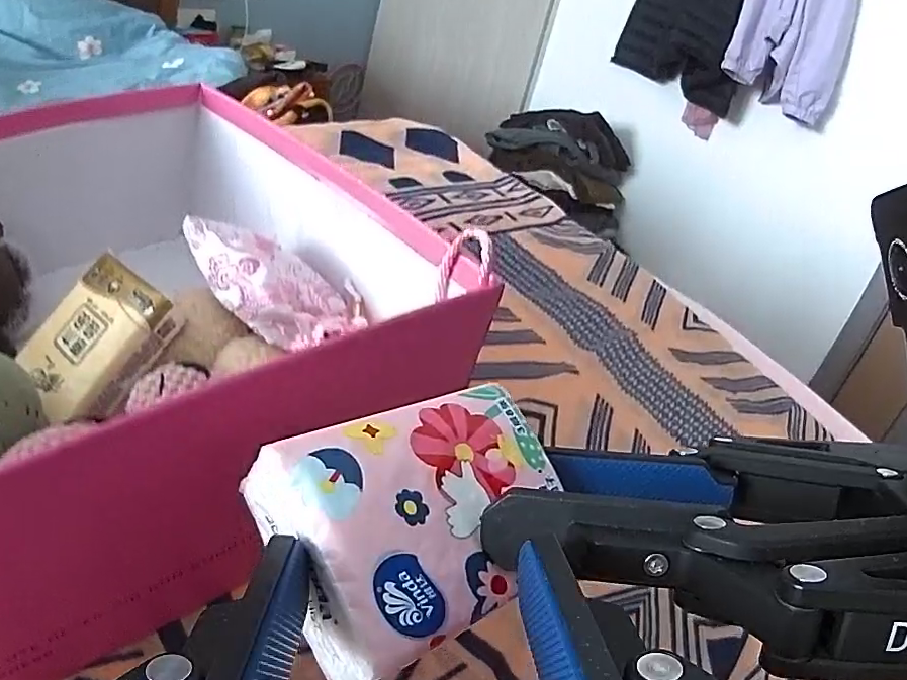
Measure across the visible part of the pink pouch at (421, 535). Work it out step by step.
Physical size ≈ 4.9 cm
Edge pixels: (370, 420), (462, 628)
Apparent size = √((462 - 370)² + (628 - 420)²) = 227 px
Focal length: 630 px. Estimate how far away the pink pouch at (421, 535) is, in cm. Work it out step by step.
Distance = focal length × physical size / apparent size = 630 × 4.9 / 227 = 13.6 cm
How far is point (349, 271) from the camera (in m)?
0.276
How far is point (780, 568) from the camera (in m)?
0.098
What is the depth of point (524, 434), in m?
0.160
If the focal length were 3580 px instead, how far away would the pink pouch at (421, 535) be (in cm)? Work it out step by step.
Distance = focal length × physical size / apparent size = 3580 × 4.9 / 227 = 77.3 cm
